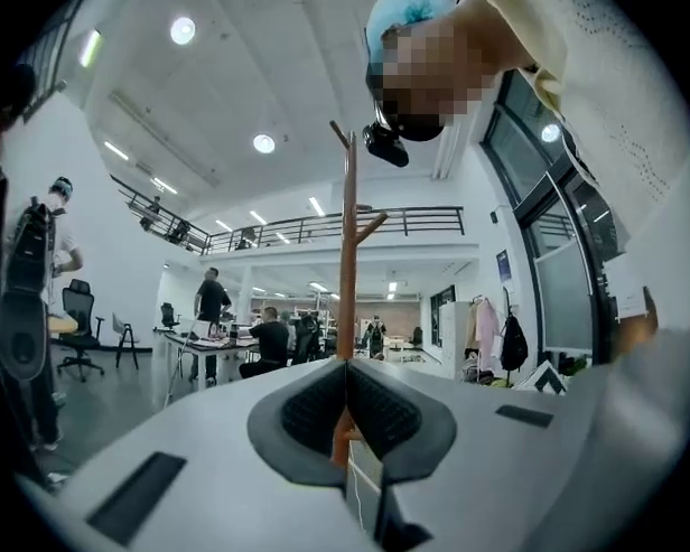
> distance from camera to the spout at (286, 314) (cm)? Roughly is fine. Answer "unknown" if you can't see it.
unknown
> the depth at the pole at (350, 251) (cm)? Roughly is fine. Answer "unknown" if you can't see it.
Estimated at 33 centimetres.
